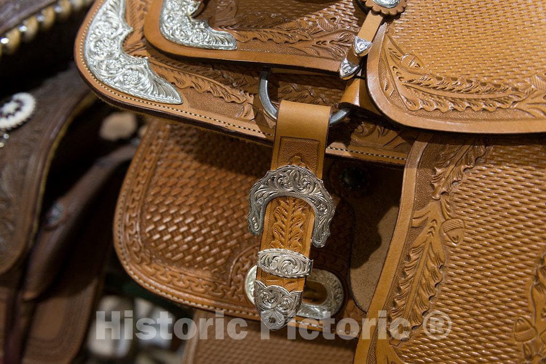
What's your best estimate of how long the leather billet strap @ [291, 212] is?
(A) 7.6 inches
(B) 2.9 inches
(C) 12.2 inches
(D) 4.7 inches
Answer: (A)
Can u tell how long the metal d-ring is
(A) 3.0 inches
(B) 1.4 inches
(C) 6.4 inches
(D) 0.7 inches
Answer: (A)
